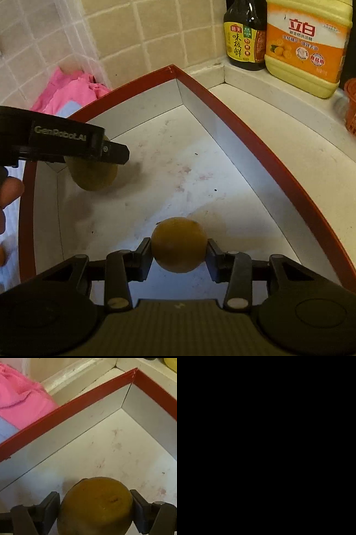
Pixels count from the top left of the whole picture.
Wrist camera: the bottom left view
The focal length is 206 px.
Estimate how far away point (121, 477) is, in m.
0.213
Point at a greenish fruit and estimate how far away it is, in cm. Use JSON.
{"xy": [95, 514], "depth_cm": 11.8}
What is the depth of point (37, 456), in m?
0.189
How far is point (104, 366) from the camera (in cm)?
36.3
